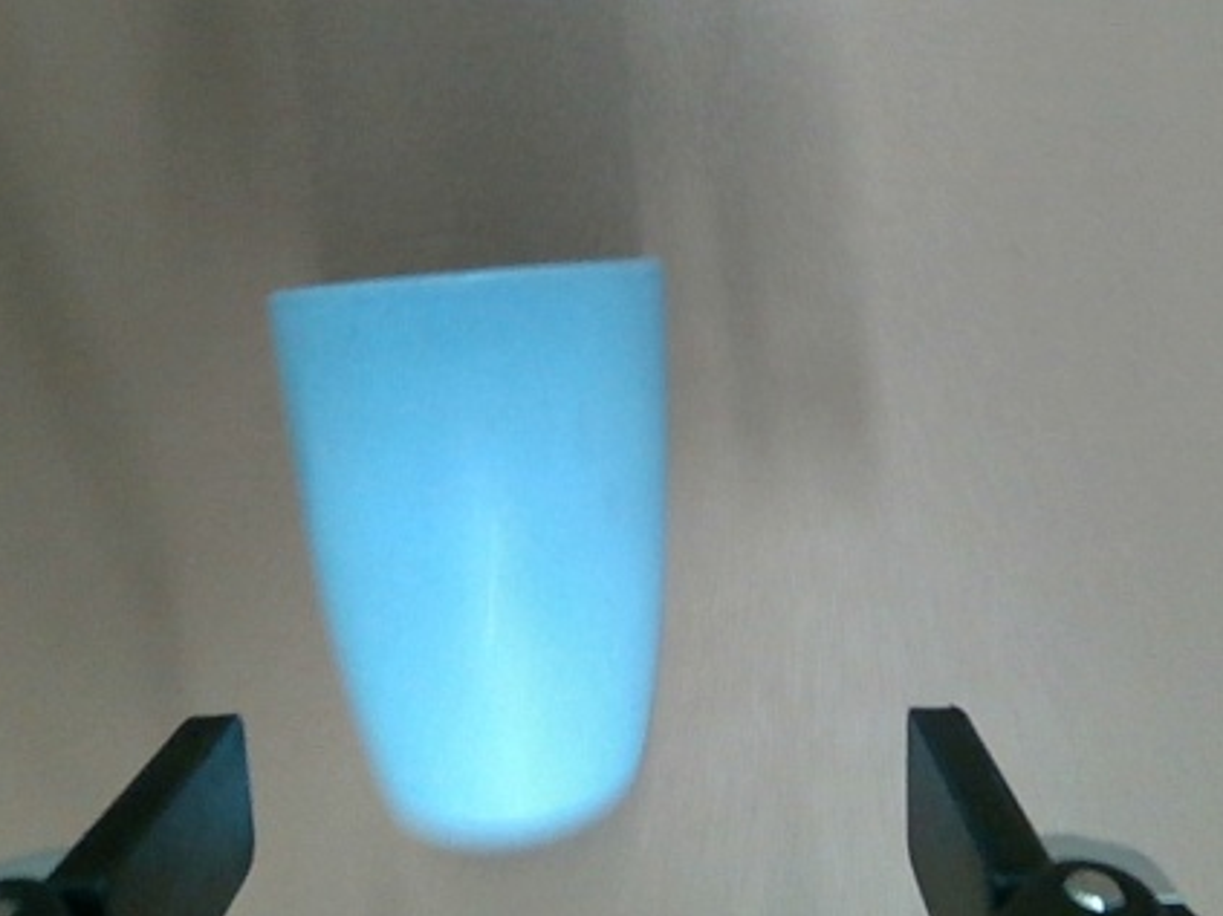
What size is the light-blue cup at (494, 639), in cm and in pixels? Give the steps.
True span ≈ 10.3 cm
Opposite edges: (464, 271), (512, 844)
Span in pixels = sqrt((512 - 464)^2 + (844 - 271)^2) = 575 px
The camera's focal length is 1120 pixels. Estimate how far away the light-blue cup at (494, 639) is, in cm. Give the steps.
Depth = focal length * true span / span in pixels = 1120 * 10.3 / 575 = 20.1 cm
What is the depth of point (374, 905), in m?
0.261
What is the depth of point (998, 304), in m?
0.250
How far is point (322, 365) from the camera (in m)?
0.187
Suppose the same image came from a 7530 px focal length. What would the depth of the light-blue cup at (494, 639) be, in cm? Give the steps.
Depth = focal length * true span / span in pixels = 7530 * 10.3 / 575 = 134.9 cm
